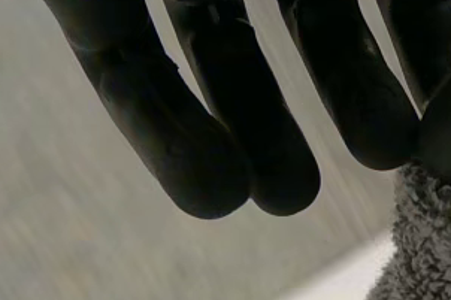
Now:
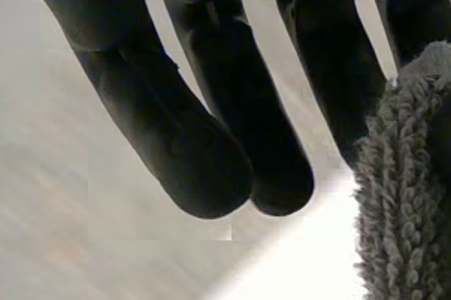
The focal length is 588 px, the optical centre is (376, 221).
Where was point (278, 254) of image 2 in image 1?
out of view
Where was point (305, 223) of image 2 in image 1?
[316, 286]
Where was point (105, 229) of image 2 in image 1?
[114, 258]
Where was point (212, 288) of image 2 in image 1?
out of view
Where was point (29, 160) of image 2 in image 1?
[54, 178]
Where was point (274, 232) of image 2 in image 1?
[282, 289]
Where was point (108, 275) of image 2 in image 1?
out of view
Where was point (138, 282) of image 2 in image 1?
out of view
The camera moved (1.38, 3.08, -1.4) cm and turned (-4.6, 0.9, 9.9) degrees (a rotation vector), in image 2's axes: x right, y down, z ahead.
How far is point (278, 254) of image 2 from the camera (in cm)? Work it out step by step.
Same point in image 1: out of view, so can't triangulate
Depth ≈ 68.2 cm
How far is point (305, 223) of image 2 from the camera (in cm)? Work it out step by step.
Same point in image 1: (316, 286)
Lens distortion: small
Without the rotation = (316, 286) rotated by (4.6, -0.9, -9.9) degrees = (315, 249)
Parallax in y = 249 - 223 = 26 px
Pixels from centre = 249 - 221 = 28 px
Depth = (focal length · move down - pixels from centre · move ahead) / parallax = (588 · 3.08 - 28 · (-1.4)) / 26 = (1811.04 - (-39.2)) / 26 = 1850.24 / 26 = 71.2 cm
